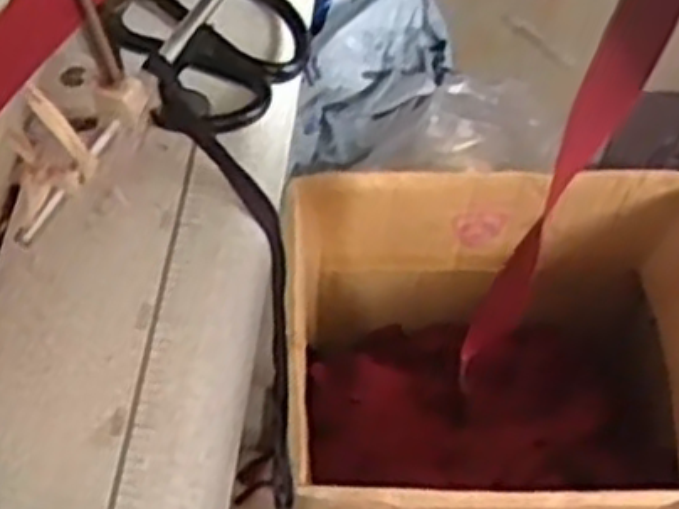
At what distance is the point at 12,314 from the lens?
46.0cm

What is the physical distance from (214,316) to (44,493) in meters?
0.11

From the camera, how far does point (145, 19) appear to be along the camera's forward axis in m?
0.56

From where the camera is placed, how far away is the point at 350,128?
1.31 meters

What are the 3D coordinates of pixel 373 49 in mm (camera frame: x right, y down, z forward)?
(39, -241, 1288)

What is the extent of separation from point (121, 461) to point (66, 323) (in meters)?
0.07

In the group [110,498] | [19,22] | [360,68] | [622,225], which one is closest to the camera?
[19,22]

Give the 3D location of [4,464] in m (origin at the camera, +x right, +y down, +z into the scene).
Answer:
(-0.136, 0.085, 0.426)

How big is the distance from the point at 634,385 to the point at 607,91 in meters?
0.46

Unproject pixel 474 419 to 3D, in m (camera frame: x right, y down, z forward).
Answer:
(0.137, 0.169, 1.127)

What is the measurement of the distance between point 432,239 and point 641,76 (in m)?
0.40

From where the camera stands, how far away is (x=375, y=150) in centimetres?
131.9

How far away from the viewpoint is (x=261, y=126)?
540 mm

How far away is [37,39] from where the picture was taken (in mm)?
380

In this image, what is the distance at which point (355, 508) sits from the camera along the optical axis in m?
0.84

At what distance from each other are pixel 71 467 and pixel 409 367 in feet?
2.49

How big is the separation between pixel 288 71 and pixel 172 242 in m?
0.12

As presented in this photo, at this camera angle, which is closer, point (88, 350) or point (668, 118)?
point (88, 350)

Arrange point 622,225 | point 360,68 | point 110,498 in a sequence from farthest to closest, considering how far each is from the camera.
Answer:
1. point 360,68
2. point 622,225
3. point 110,498

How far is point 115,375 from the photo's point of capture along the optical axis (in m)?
0.45

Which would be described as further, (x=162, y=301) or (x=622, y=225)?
(x=622, y=225)

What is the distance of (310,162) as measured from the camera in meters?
1.33

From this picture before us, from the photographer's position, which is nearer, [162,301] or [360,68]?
[162,301]
